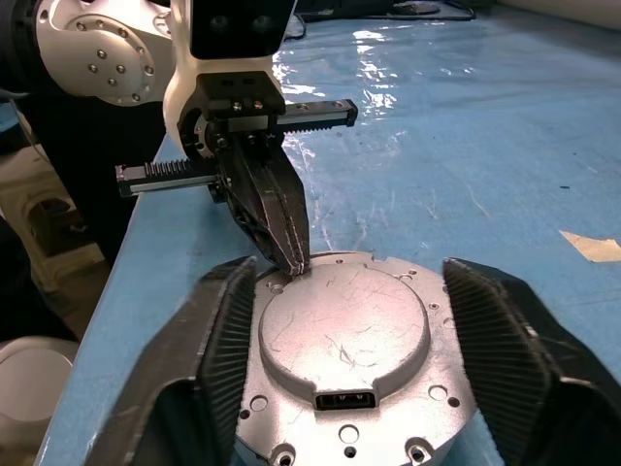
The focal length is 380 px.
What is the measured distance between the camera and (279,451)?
0.101 metres

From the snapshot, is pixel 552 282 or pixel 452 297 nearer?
pixel 452 297

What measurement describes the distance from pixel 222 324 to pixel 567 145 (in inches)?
14.12

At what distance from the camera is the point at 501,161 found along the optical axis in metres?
0.304

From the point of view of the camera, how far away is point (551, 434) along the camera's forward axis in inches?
2.49

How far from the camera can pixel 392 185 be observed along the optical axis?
28.1 cm

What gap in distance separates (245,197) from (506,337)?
0.368 ft

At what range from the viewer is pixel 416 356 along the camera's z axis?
0.377ft

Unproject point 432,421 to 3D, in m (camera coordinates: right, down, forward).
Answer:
(0.035, 0.051, 0.104)

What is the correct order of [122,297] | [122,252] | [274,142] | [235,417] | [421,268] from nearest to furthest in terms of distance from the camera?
[235,417]
[421,268]
[274,142]
[122,297]
[122,252]

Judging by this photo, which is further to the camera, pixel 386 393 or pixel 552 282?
pixel 552 282

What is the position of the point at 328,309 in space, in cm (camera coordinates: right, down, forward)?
(0.8, 2.5, 13.0)

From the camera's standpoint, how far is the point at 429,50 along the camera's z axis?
595 millimetres

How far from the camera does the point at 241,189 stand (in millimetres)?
162

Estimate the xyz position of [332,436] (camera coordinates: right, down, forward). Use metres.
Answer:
(0.007, 0.054, 0.102)

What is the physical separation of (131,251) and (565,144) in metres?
0.351

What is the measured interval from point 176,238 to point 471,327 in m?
0.198

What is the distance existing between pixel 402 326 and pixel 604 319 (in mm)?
125

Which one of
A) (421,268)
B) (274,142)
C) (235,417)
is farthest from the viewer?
(274,142)

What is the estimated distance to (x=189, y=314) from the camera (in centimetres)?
7.3

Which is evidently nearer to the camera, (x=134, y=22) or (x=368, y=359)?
(x=368, y=359)

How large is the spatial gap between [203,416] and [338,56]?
60.9 centimetres

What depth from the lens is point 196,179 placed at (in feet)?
0.608
